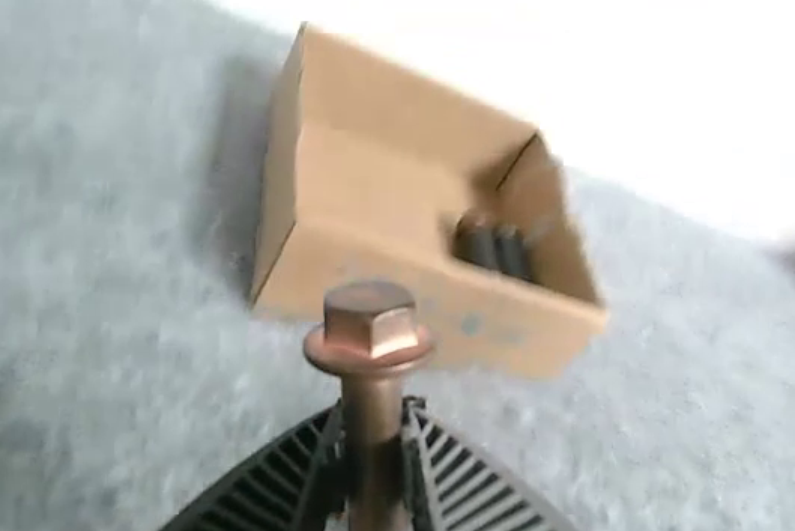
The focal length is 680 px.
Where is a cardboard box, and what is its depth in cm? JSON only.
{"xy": [380, 157], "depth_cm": 39.2}
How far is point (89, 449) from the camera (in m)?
0.22
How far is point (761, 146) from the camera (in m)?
0.50
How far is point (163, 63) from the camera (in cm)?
35.6
